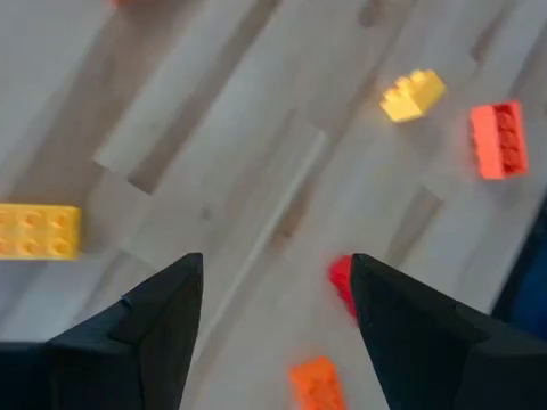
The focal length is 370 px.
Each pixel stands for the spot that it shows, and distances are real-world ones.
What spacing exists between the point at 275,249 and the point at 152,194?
3.91 inches

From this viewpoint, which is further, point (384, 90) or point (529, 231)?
point (529, 231)

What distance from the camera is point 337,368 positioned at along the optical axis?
0.304 m

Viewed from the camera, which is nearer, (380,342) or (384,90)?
(380,342)

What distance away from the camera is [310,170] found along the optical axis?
28.9cm

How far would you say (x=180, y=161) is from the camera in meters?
0.253

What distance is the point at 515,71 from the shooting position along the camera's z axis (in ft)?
1.192

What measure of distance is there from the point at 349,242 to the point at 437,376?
23.5 centimetres

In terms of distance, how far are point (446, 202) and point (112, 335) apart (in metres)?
0.333

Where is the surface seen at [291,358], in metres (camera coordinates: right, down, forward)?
(0.013, 0.120, 0.288)

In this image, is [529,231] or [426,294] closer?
[426,294]

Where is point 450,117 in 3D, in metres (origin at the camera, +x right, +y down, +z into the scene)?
(0.156, -0.077, 0.337)

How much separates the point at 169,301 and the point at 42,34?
230mm

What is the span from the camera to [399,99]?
0.293 metres

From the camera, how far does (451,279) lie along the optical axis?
0.343 meters

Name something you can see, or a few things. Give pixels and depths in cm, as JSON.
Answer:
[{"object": "yellow brick", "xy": [16, 231], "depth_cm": 19.9}, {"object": "small yellow block", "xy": [411, 93], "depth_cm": 28.4}]

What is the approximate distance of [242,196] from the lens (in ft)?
0.885

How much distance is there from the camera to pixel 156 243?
0.815 feet
